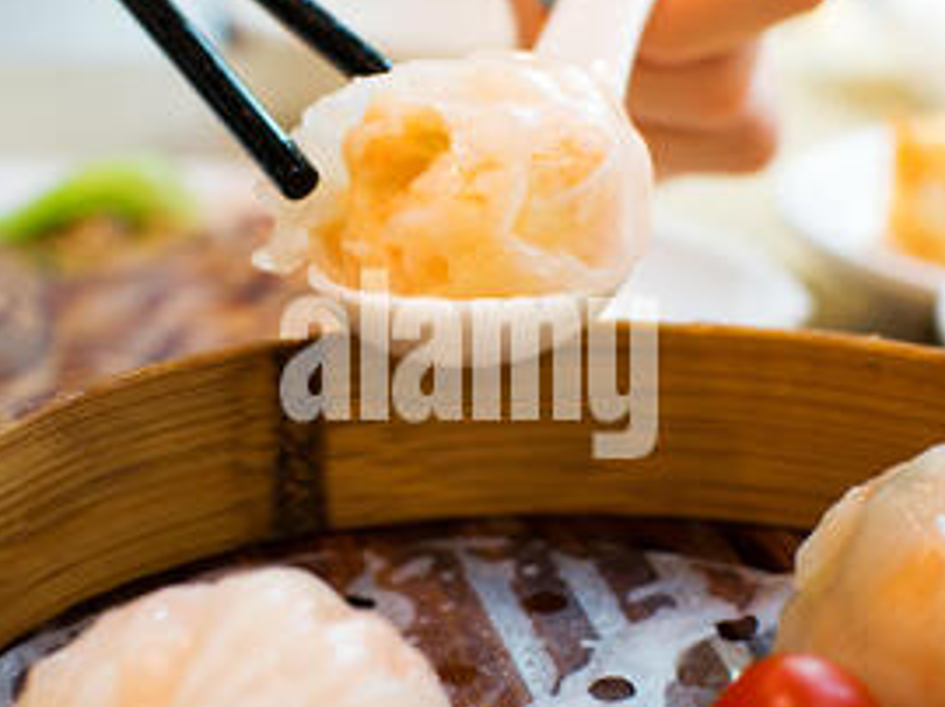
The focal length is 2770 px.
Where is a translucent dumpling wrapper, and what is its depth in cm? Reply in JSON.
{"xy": [470, 183], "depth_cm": 38.9}
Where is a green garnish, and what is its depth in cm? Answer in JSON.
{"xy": [103, 197], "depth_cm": 57.3}
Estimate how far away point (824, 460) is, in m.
0.429
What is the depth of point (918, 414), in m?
0.423
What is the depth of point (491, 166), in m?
0.389
